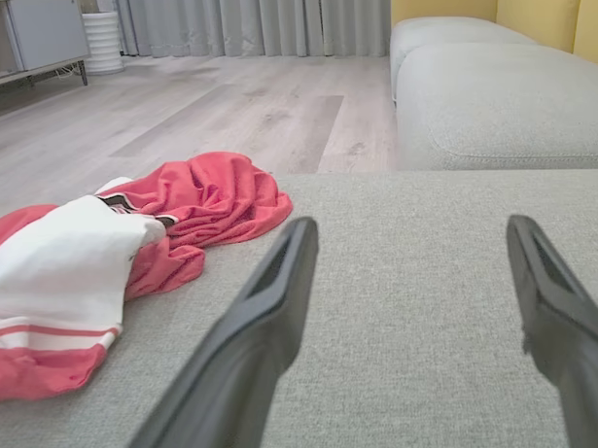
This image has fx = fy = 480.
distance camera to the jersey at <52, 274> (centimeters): 29
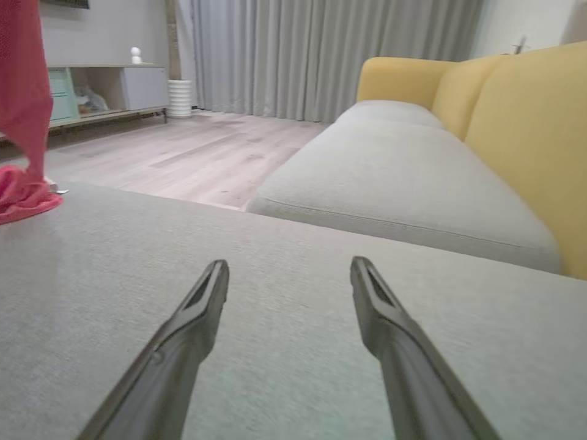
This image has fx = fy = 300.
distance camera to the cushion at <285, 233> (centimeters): 35
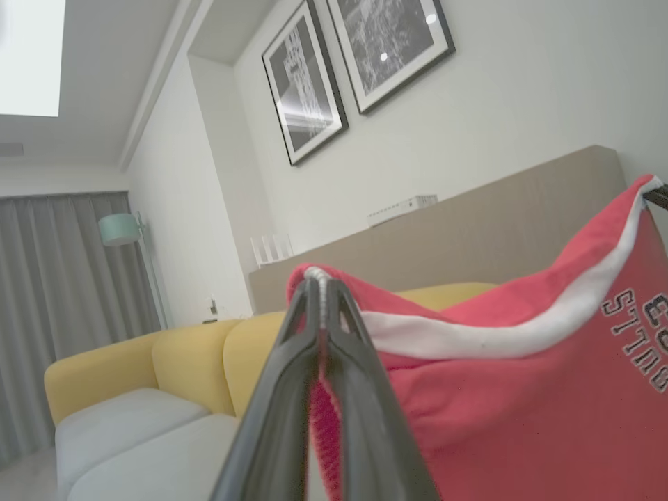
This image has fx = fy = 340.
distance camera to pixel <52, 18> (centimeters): 168
